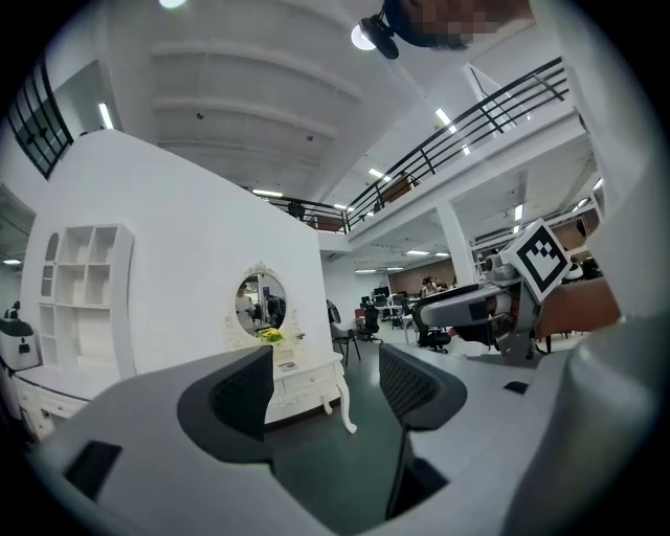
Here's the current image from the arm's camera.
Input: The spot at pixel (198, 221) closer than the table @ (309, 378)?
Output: no
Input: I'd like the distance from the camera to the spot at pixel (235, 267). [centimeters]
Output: Close to 125.3 cm.
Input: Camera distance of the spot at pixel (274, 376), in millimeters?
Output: 860 mm or so.
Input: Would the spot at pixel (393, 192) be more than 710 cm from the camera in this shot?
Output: no
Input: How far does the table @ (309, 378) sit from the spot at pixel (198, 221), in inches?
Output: roughly 63.5 in
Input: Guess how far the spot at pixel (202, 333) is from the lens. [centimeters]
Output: Its depth is about 100.4 cm.
